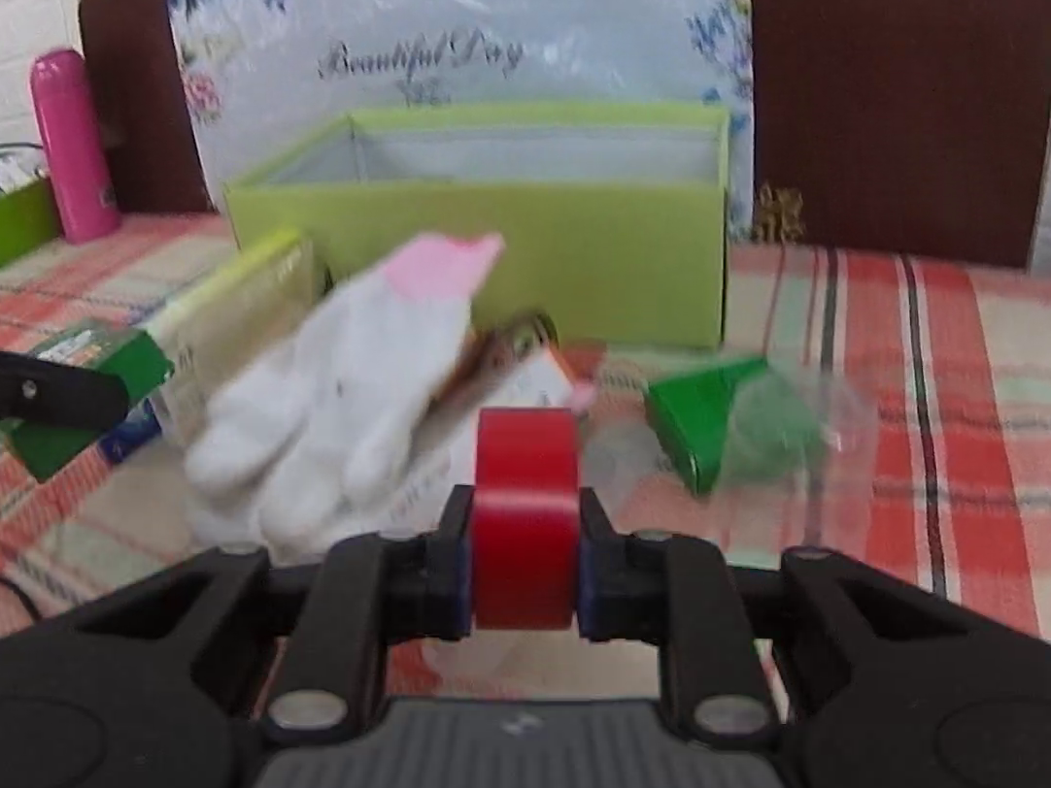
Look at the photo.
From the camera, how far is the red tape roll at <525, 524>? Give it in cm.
About 11.1 cm

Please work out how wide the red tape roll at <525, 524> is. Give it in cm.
About 1.7 cm

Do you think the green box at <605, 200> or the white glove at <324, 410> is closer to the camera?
The white glove

